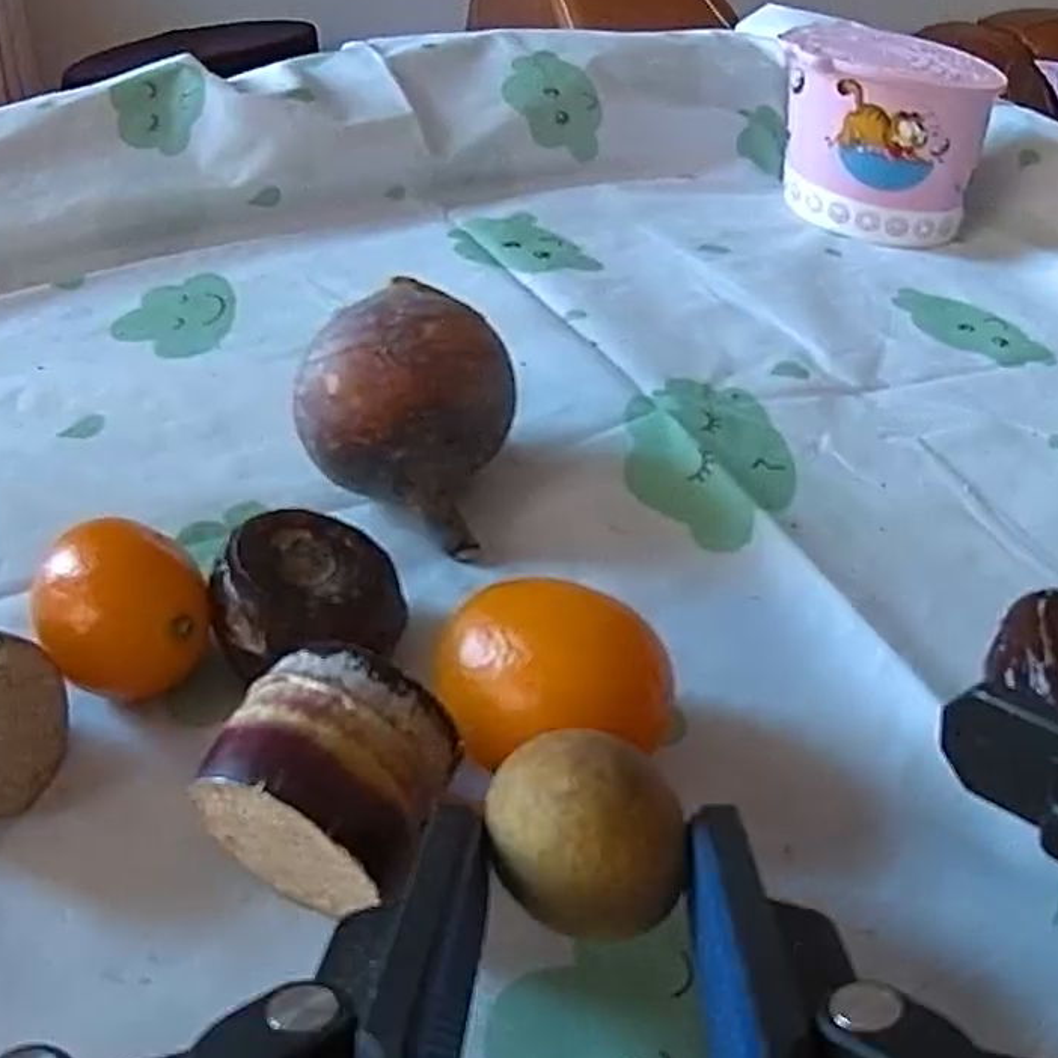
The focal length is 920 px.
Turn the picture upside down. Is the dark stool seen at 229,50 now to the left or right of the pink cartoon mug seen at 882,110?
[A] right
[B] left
[A]
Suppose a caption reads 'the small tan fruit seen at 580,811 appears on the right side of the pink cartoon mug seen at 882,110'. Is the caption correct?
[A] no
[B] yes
[A]
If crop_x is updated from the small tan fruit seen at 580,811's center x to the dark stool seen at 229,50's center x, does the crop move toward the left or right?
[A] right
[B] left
[B]
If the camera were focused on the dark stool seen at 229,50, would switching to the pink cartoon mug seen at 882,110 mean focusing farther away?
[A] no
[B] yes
[A]
